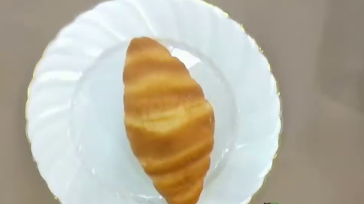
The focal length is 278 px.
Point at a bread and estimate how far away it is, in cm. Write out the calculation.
Position in the image: (167, 119)
Endpoints: (124, 125), (213, 123)
Apparent size = √((213 - 124)² + (125 - 123)²) = 89 px
Physical size ≈ 6.8 cm
Depth = focal length × physical size / apparent size = 278 × 6.8 / 89 = 21.2 cm
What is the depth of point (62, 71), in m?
0.219
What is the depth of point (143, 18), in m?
0.212
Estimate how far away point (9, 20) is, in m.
0.218
